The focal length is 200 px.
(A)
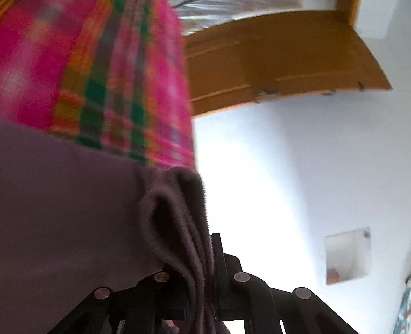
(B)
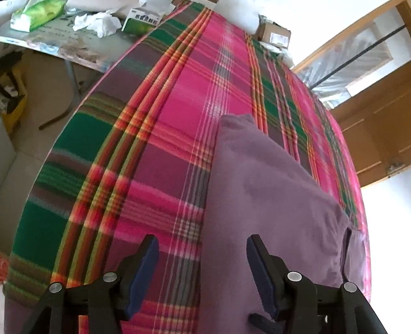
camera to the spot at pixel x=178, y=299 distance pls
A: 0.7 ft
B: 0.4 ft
B

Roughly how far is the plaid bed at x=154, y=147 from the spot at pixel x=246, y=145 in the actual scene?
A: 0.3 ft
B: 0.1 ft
A

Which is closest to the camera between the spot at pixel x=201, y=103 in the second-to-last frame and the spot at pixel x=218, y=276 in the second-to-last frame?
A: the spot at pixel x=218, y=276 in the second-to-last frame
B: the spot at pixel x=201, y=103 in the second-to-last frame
A

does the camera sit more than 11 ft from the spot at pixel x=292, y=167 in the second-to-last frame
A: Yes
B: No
B

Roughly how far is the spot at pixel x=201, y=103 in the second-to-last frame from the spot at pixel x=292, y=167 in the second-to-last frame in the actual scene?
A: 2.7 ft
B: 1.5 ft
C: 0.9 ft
A

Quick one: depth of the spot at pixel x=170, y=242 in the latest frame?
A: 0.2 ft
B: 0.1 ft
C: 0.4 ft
C

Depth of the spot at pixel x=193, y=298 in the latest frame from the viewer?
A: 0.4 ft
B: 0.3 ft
A

